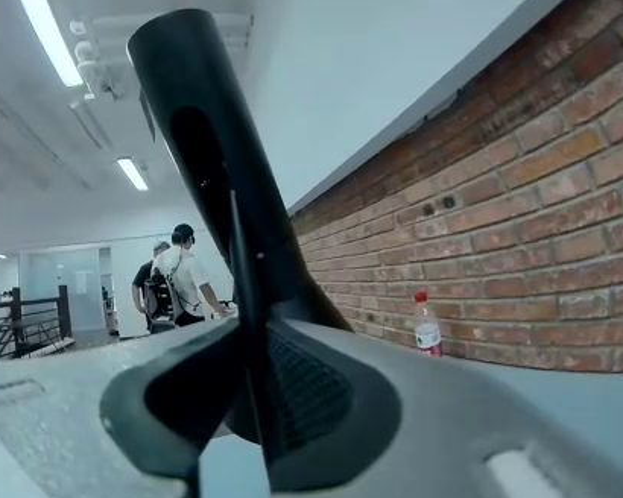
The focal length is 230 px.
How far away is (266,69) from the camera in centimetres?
105.1

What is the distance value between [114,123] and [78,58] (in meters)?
0.86

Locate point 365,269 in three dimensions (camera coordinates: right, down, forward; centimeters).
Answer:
(21.8, 8.4, 96.5)

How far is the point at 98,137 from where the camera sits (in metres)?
1.54

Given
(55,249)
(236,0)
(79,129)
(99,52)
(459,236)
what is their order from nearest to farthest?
(459,236) → (99,52) → (236,0) → (79,129) → (55,249)

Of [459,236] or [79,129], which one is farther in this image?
[79,129]

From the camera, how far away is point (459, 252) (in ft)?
1.97

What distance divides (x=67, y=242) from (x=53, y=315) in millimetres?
1589

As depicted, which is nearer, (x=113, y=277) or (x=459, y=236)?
(x=459, y=236)

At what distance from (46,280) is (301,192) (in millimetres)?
6290

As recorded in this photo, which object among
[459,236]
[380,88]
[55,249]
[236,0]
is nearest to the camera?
[380,88]

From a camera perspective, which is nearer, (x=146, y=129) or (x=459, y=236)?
(x=459, y=236)

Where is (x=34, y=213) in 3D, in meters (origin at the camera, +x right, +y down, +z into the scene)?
(-5.790, -0.485, 2.617)

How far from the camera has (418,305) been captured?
2.055 ft

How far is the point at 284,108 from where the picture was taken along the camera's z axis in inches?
38.86

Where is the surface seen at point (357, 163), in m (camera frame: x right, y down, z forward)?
(0.166, -0.285, 0.763)

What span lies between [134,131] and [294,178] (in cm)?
205.3

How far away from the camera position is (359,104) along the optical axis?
1.963ft

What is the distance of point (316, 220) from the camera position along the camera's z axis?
1.22 meters

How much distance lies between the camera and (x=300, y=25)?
686mm

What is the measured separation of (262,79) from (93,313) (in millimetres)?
5924

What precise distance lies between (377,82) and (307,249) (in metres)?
0.99

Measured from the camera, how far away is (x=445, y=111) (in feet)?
1.69
